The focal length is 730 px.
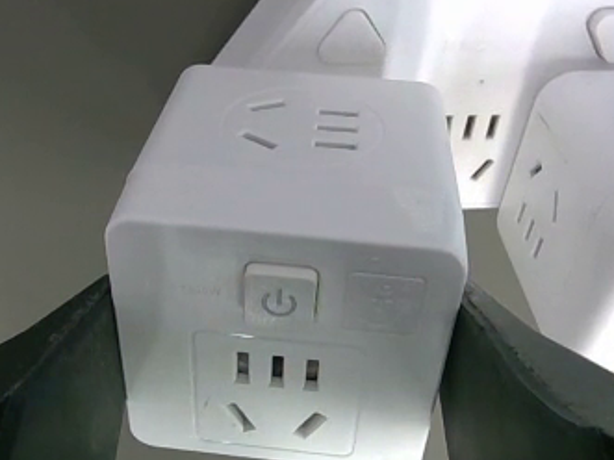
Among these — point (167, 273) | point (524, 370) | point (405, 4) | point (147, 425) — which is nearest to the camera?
point (524, 370)

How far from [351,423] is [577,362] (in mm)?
49

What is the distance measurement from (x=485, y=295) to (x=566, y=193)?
0.154ft

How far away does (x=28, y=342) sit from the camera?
105 millimetres

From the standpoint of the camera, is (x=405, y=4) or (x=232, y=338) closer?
(x=232, y=338)

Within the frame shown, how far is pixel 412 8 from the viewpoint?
16.4 centimetres

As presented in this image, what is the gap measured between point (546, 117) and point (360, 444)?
89 millimetres

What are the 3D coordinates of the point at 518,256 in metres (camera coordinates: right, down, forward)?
(0.054, 0.007, 0.188)

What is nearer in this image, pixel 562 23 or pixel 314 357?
pixel 314 357

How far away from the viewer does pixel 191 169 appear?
0.123 metres

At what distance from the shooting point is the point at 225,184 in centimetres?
12.0

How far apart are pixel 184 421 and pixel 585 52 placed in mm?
129

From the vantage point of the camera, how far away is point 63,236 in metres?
0.225

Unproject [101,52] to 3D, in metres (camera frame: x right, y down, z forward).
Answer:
(-0.058, -0.049, 0.198)

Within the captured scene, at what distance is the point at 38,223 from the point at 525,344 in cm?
16.4

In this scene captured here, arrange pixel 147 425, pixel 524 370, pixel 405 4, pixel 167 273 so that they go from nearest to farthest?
pixel 524 370 < pixel 167 273 < pixel 147 425 < pixel 405 4

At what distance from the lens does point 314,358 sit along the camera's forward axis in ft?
0.416

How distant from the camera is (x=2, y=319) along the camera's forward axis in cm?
23.7

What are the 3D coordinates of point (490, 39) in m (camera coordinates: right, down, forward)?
(0.043, -0.045, 0.172)

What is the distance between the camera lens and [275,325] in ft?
0.403

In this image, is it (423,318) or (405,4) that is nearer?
(423,318)

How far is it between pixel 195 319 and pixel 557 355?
2.27 inches

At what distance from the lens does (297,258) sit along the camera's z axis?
4.52 inches
